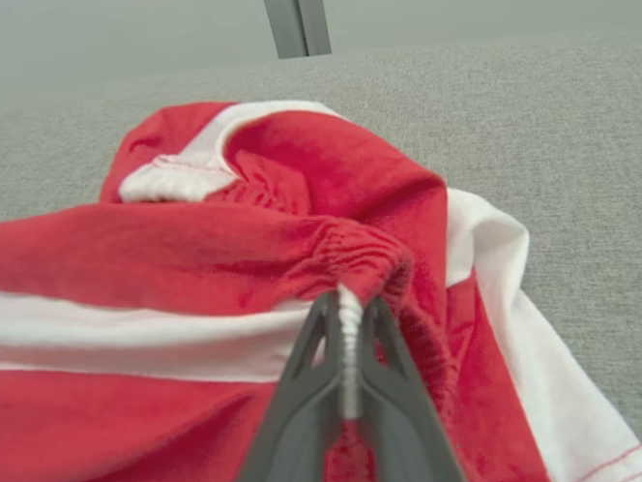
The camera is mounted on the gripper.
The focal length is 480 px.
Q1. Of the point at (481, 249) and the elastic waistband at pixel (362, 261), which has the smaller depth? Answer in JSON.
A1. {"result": "elastic waistband at pixel (362, 261)"}

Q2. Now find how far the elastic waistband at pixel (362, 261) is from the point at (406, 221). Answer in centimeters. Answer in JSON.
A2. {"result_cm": 3.8}

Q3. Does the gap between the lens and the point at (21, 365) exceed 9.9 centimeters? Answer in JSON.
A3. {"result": true}

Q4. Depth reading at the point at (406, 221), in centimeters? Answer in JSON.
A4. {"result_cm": 13.1}

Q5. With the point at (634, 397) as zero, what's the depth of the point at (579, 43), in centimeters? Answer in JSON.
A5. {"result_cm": 17.0}

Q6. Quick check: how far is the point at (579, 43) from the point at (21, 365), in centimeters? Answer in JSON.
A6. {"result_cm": 33.1}

